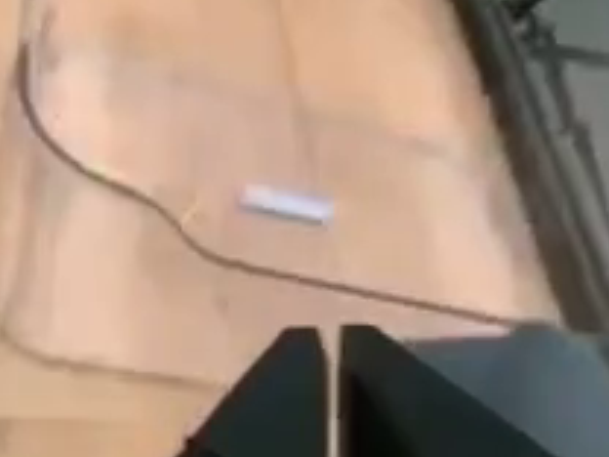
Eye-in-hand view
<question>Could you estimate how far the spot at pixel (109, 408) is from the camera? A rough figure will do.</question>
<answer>Somewhere near 0.31 metres.</answer>
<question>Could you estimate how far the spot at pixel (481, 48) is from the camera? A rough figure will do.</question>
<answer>Somewhere near 0.51 metres.</answer>
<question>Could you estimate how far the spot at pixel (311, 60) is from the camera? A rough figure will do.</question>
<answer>Somewhere near 0.45 metres.</answer>
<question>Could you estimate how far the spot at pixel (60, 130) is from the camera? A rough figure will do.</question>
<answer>Somewhere near 0.36 metres.</answer>
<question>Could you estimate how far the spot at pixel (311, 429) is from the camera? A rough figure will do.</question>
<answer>Somewhere near 0.08 metres.</answer>
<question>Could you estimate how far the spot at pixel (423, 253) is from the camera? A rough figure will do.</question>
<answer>Somewhere near 0.41 metres.</answer>
